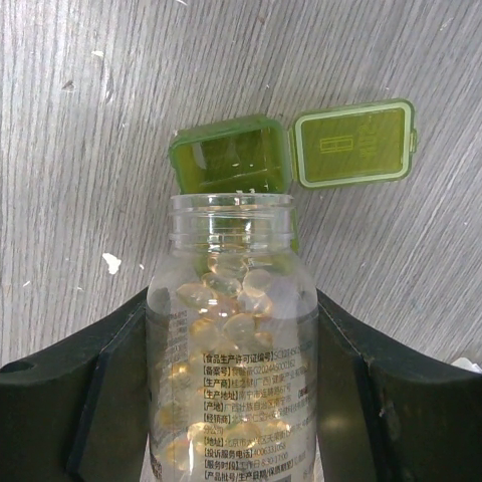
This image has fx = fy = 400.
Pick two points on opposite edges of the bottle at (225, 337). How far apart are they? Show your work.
Physical size ≈ 4.7 cm
Endpoints: (147, 337), (316, 337)
Size in pixels = 316 - 147 = 169 px
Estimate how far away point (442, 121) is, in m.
0.166
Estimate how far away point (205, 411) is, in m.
0.097
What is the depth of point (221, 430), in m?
0.097
